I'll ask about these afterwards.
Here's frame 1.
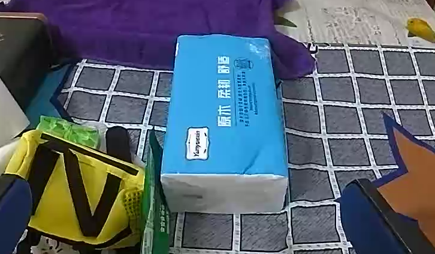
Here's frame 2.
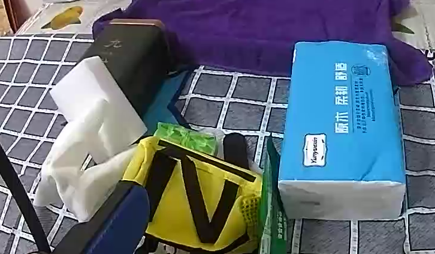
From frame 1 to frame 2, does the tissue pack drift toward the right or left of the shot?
right
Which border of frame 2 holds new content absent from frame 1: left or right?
left
